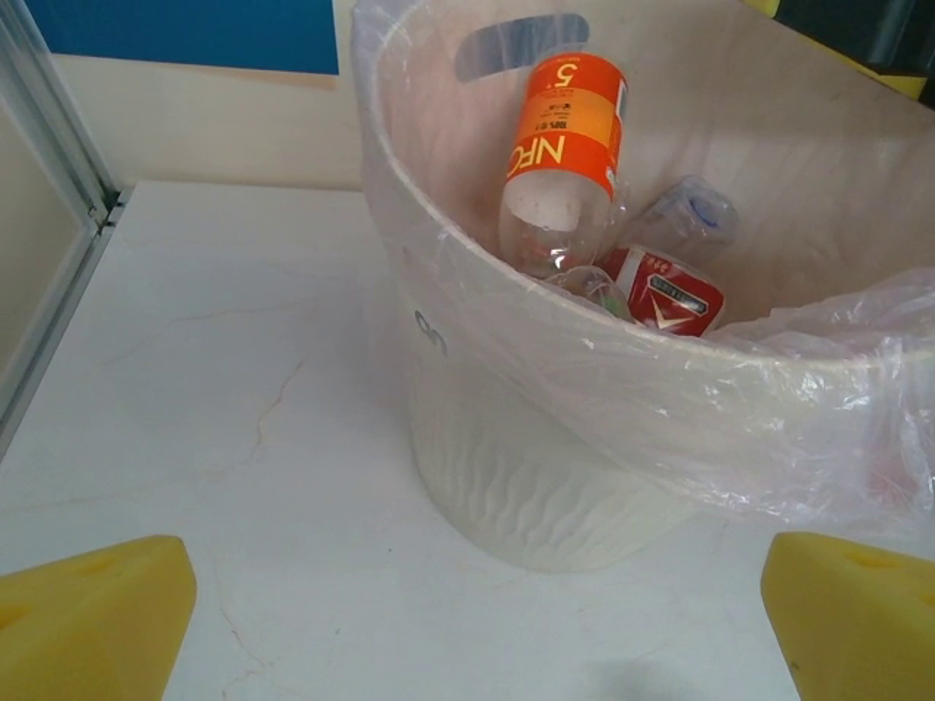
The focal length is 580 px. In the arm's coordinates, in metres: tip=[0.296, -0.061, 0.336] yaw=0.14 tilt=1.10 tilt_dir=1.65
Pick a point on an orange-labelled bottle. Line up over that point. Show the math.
Orange-labelled bottle: pixel (561, 146)
Going straight down, the gripper lands: below the picture
Offset right in the picture ≈ 0.053 m
Offset up in the picture ≈ 0.226 m
Picture right, in the arm's axes = (cos(yaw), sin(yaw)) = (cos(0.14), sin(0.14)) = (0.990, 0.140)
Picture up, in the arm's axes = (-sin(yaw), cos(yaw)) = (-0.140, 0.990)
Move = offset right × picture right + offset up × picture up = 0.053 × (0.990, 0.140) + 0.226 × (-0.140, 0.990) = (0.021, 0.231) m
New position = tip + move = (0.296, -0.061) + (0.021, 0.231) = (0.317, 0.170) m
Length of the move = √(0.021² + 0.231²) = 0.232 m
Lined up already (within 0.02 m)? 0.232 ≥ 0.02, so no
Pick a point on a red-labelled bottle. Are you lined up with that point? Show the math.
Red-labelled bottle: pixel (665, 289)
Going straight down, the gripper lands: below the picture
Offset right in the picture ≈ 0.118 m
Offset up in the picture ≈ 0.184 m
Picture right, in the arm's axes = (cos(yaw), sin(yaw)) = (cos(0.14), sin(0.14)) = (0.990, 0.140)
Picture up, in the arm's axes = (-sin(yaw), cos(yaw)) = (-0.140, 0.990)
Move = offset right × picture right + offset up × picture up = 0.118 × (0.990, 0.140) + 0.184 × (-0.140, 0.990) = (0.091, 0.199) m
New position = tip + move = (0.296, -0.061) + (0.091, 0.199) = (0.387, 0.138) m
Length of the move = √(0.091² + 0.199²) = 0.219 m
Lined up (within 0.02 m)? 0.219 ≥ 0.02, so no
